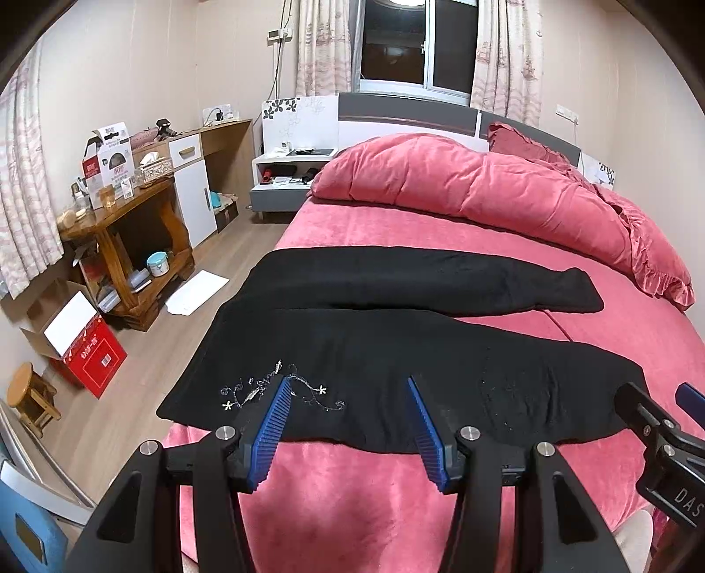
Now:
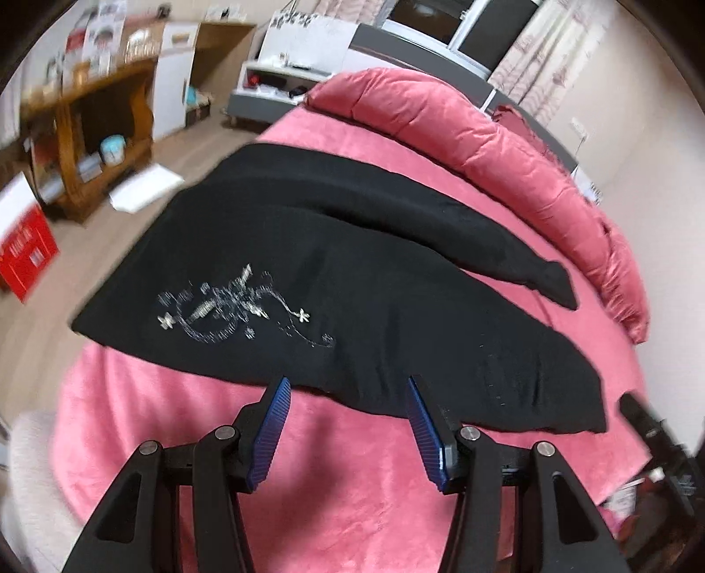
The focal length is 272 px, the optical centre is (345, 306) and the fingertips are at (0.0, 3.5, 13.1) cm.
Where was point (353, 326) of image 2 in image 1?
[360, 390]
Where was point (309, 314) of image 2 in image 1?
[326, 387]
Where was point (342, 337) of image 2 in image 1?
[351, 400]
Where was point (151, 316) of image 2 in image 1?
[217, 404]
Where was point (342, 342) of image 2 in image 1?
[351, 404]
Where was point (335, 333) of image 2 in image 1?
[346, 397]
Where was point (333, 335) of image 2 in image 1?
[344, 400]
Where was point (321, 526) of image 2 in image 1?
[341, 538]
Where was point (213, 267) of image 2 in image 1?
[253, 363]
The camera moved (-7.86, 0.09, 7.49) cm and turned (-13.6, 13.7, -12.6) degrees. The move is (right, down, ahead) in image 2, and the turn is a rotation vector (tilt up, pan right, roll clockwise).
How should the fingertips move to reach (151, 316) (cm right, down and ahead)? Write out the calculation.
In image 1: (217, 404)
Lens distortion: too large to triangulate
Estimated depth ≈ 18.0 cm
Right of the camera ≈ -15.9 cm
Down from the camera ≈ 0.8 cm
Offset = (right, down, depth) - fingertips = (-15.9, 0.8, 18.0) - (0.0, 3.5, 13.1) = (-15.9, -2.7, 4.9) cm
Is that point where the fingertips would close? no
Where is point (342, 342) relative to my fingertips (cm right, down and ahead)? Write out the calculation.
In image 1: (351, 404)
Lens distortion: small
With the camera's turn undone = (351, 404) rotated by (13.6, -13.7, 12.6) degrees = (272, 330)
Parallax in x = 272 - 342 = -70 px
Pixels from centre = 272 - 345 = -73 px
Depth = (focal length × move right - pixels from centre × move ahead) / parallax = (272 × (-7.86) - (-73) × 7.49) / (-70) = (-2137.92 - (-546.77)) / (-70) = -1591.15 / (-70) = 22.7 cm
Right of the camera = (x - centre x) × depth / focal length = (342 - 345) × 22.7 / 272 = -0.3 cm
Down from the camera = (y - centre y) × depth / focal length = (342 - 306) × 22.7 / 272 = 3.0 cm
Offset = (right, down, depth) - fingertips = (-0.3, 3.0, 22.7) - (0.0, 3.5, 13.1) = (-0.3, -0.5, 9.6) cm
Is that point where the fingertips would close? no
